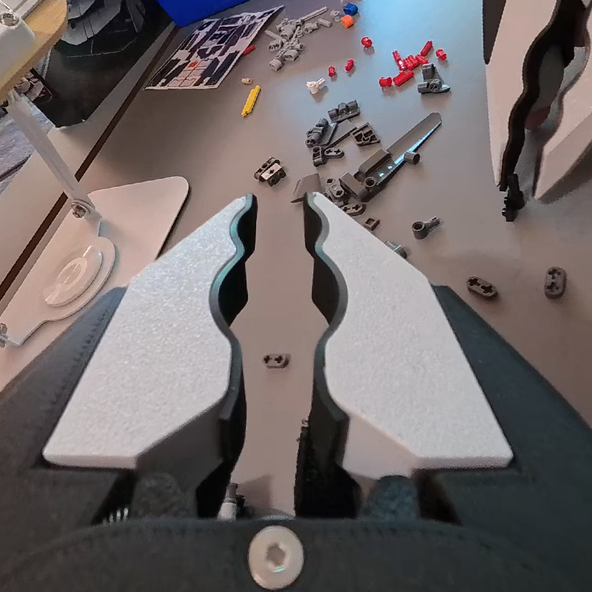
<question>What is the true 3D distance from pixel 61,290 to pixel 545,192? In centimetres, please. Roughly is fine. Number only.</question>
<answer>36</answer>
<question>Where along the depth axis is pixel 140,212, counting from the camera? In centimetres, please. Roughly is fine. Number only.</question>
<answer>41</answer>
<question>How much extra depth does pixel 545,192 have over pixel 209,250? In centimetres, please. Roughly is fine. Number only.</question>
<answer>12</answer>
